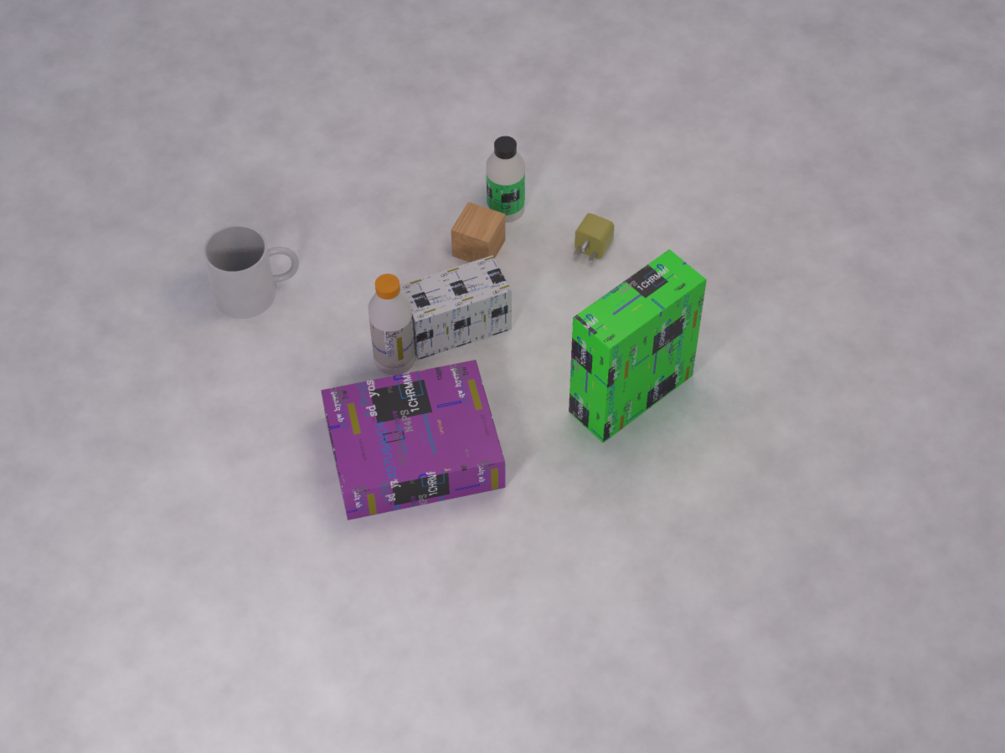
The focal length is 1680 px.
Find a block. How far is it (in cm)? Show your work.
Pixel: (477, 233)
Endpoints: (469, 261), (487, 208)
Apparent size = √((487 - 469)² + (261 - 208)²) = 56 px
True size ≈ 7.3 cm
Distance = focal length × true size / apparent size = 1680 × 7.3 / 56 = 219.0 cm
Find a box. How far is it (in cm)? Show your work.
Pixel: (413, 439)
Endpoints: (333, 455), (494, 422)
Apparent size = √((494 - 333)² + (455 - 422)²) = 164 px
True size ≈ 19.6 cm
Distance = focal length × true size / apparent size = 1680 × 19.6 / 164 = 200.8 cm
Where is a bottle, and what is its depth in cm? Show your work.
Pixel: (391, 327)
Endpoints: (370, 326), (412, 322)
Apparent size = √((412 - 370)² + (326 - 322)²) = 42 px
True size ≈ 5.1 cm
Distance = focal length × true size / apparent size = 1680 × 5.1 / 42 = 204.0 cm
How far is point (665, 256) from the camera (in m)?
1.991
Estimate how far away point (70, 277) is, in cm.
223.0
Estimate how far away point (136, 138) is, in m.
2.378
